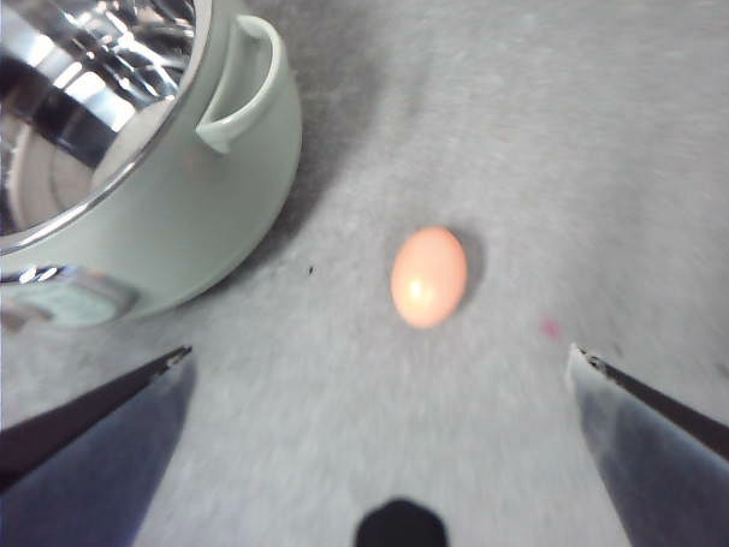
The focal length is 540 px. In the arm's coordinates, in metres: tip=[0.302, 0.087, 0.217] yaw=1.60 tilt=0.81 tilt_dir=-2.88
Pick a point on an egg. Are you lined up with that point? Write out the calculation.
Egg: pixel (427, 277)
Going straight down, the gripper lands at: (476, 450)
Gap right in the picture ~ -0.019 m
Gap up in the picture ~ 0.089 m
Picture right, in the arm's axes = (cos(yaw), sin(yaw)) = (cos(1.60), sin(1.60)) = (-0.029, 1.000)
Picture up, in the arm's axes = (-sin(yaw), cos(yaw)) = (-1.000, -0.029)
Move = gap right * picture right + gap up * picture up = -0.019 * (-0.029, 1.000) + 0.089 * (-1.000, -0.029) = (-0.088, -0.022) m
Target = tip + move = (0.302, 0.087) + (-0.088, -0.022) = (0.214, 0.065) m
Length of the move = sqrt((-0.088)**2 + (-0.022)**2) = 0.091 m
Lined up (within 0.02 m)? 0.091 >= 0.02, so no
